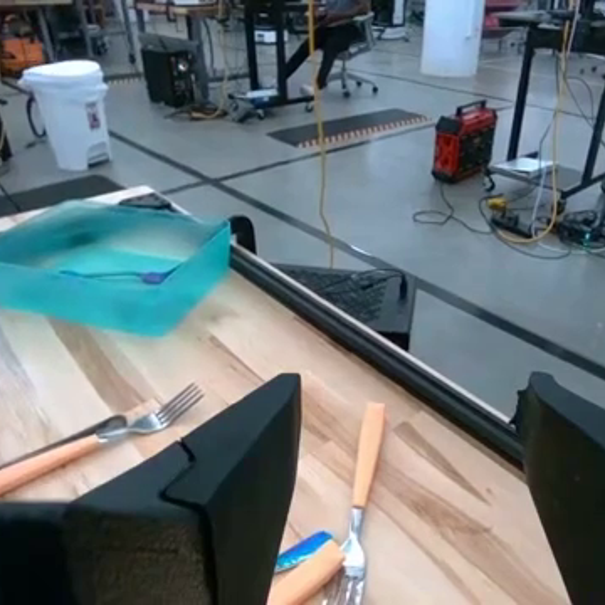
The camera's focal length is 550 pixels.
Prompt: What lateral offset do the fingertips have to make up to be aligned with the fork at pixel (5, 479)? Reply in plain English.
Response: Centering the tool tip on the fork at pixel (5, 479) calls for a sideways translation of 28.1 cm left.

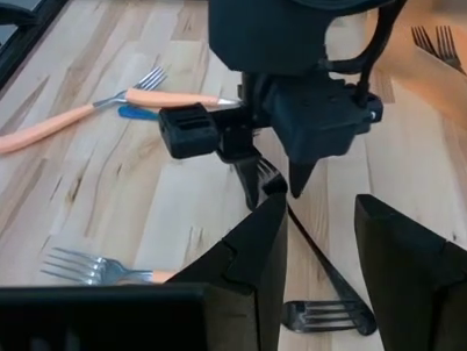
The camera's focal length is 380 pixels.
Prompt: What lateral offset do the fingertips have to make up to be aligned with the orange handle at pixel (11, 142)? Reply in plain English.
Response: Centering the tool tip on the orange handle at pixel (11, 142) calls for a sideways translation of 30.7 cm left.

